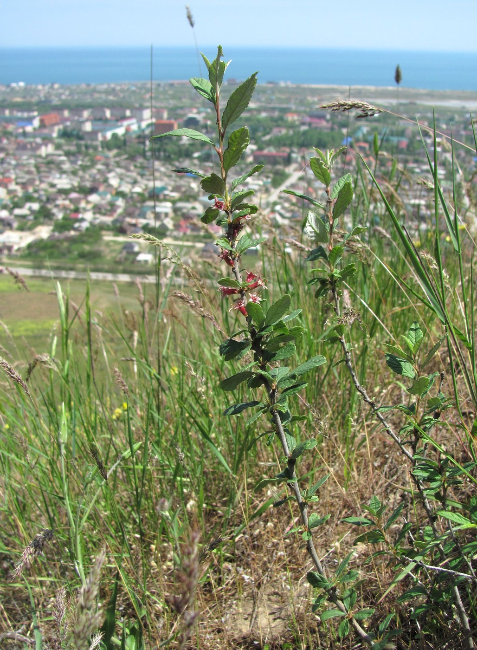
The camera depth at the flower cluster near x=242, y=290 is 0.355 m.
Seen from the camera, the green leaf near x=186, y=134 lies at a depth of 0.341 m.
Point x=255, y=318 sits 0.342 m from the camera.
Point x=230, y=556 lies at roughly 0.528 m from the camera.
Point x=441, y=476 appears at a camera distance of 0.379 m.
Measured in 3D, the distance from the green leaf near x=186, y=134 to the flower cluster near x=242, y=290 is 0.089 m.
